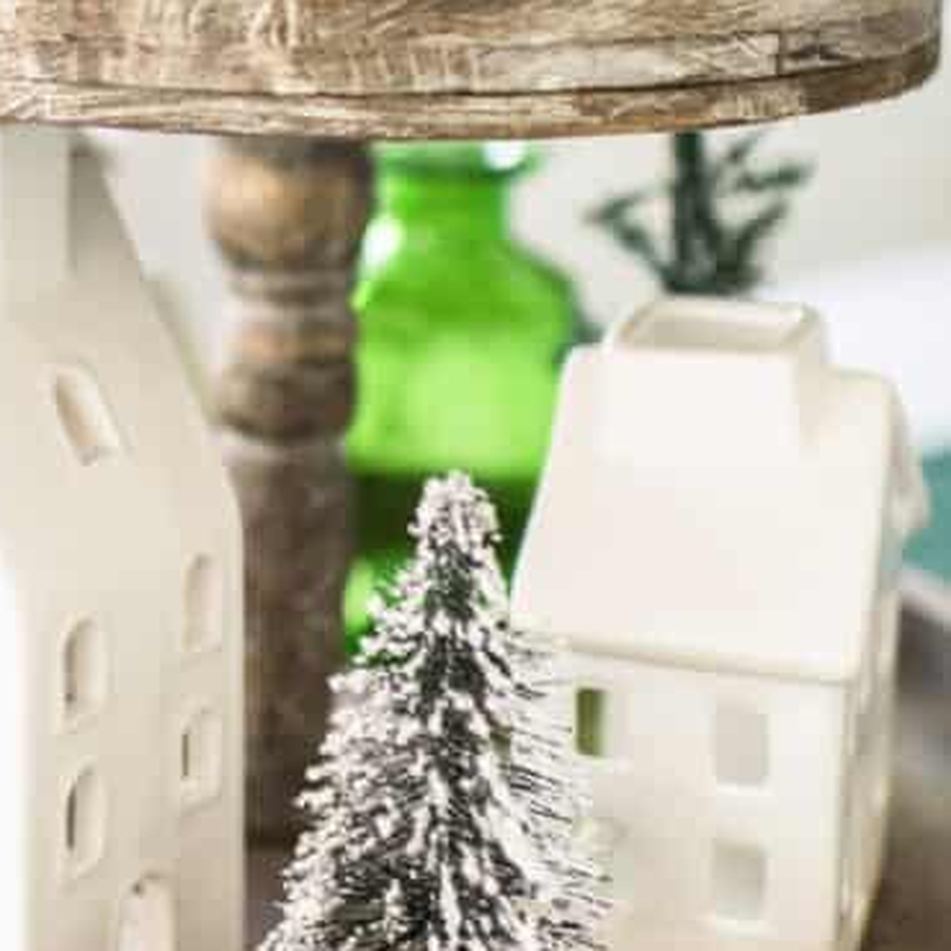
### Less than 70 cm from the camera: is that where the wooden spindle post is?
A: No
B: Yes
A

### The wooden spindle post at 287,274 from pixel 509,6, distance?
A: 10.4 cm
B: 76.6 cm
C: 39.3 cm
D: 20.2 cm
D

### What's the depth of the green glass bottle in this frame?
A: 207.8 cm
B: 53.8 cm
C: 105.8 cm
C

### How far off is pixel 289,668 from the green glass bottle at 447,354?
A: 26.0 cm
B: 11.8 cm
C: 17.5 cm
B

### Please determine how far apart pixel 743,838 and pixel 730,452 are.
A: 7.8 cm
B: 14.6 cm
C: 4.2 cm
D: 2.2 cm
A

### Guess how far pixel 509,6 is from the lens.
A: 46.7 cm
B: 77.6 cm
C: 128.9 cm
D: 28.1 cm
B

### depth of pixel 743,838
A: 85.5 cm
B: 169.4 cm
A

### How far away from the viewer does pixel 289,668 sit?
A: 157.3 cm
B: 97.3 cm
B

